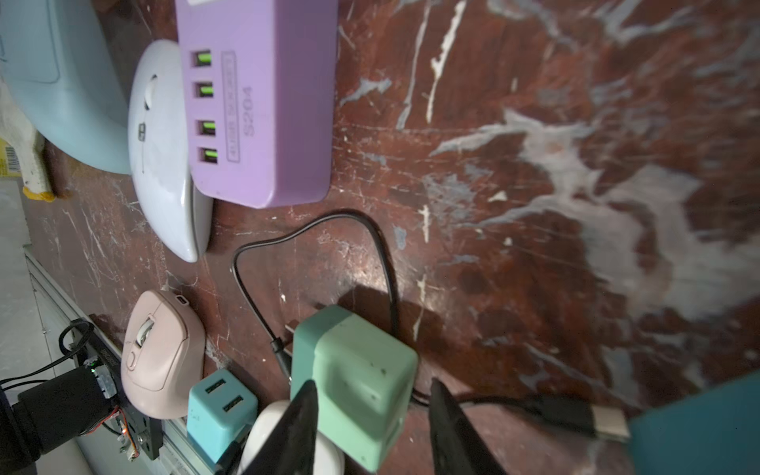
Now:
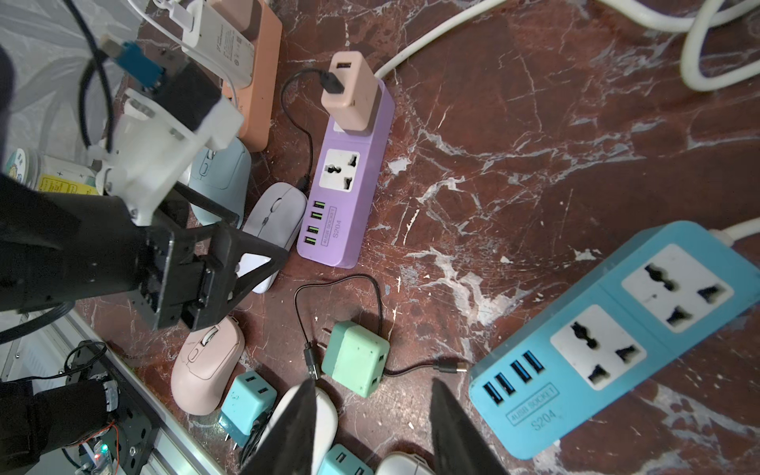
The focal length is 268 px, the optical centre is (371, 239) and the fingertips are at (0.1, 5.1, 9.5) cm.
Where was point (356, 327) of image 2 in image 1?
[342, 328]
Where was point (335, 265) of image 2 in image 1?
[267, 204]
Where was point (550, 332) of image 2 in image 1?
out of view
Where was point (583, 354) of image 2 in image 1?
out of view
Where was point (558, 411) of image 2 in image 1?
out of view
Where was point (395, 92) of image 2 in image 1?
out of view
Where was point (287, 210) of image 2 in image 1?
[170, 99]
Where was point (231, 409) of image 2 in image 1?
[195, 431]
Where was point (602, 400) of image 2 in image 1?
out of view
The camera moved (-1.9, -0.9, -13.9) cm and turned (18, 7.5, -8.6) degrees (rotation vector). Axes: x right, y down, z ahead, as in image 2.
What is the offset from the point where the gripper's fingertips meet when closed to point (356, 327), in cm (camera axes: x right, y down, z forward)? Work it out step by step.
In image 1: (342, 328)
Lens distortion: small
With the camera's turn undone = (342, 328) rotated by (-18, -7.5, 8.6) degrees = (274, 431)
Parallax in y = 431 - 327 = 104 px
Pixels from centre = 431 - 239 = 192 px
Depth = (focal length * move down - pixels from centre * move ahead) / parallax = (268 * (-0.9) - 192 * (-13.9)) / 104 = (-241.2 - (-2668.8)) / 104 = 2427.6 / 104 = 23.3 cm
Right of the camera: about -1.2 cm
Down from the camera: about 7.2 cm
Offset = (right, down, depth) - fingertips = (-1.2, 7.2, 23.3) - (0.1, 5.1, 9.5) = (-1.3, 2.1, 13.8) cm
Between the fingers? no
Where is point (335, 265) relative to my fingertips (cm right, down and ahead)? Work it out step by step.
In image 1: (267, 204)
Lens distortion: small
With the camera's turn undone = (267, 204) rotated by (-18, -7.5, 8.6) degrees = (225, 270)
Parallax in x = 225 - 335 = -110 px
Pixels from centre = 225 - 371 = -146 px
Depth = (focal length * move right - pixels from centre * move ahead) / parallax = (268 * (-1.9) - (-146) * (-13.9)) / (-110) = (-509.2 - 2029.4) / (-110) = -2538.6 / (-110) = 23.1 cm
Right of the camera = (x - centre x) * depth / focal length = (335 - 371) * 23.1 / 268 = -3.1 cm
Down from the camera = (y - centre y) * depth / focal length = (265 - 239) * 23.1 / 268 = 2.2 cm
Offset = (right, down, depth) - fingertips = (-3.1, 2.2, 23.1) - (0.1, 5.1, 9.5) = (-3.2, -2.9, 13.6) cm
Between the fingers? no
